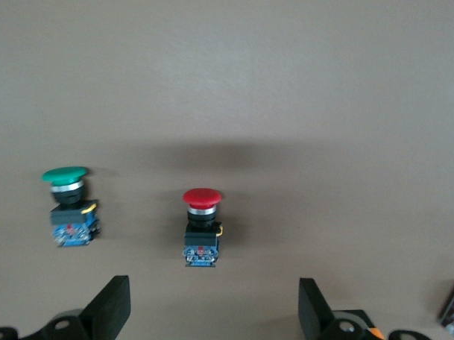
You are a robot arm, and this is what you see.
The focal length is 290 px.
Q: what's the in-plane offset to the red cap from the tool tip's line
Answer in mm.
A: 24 mm left, 27 mm up
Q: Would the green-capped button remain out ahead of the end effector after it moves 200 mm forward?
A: no
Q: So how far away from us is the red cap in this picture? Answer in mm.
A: approx. 289 mm
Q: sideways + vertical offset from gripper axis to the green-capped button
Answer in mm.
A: 150 mm left, 51 mm up
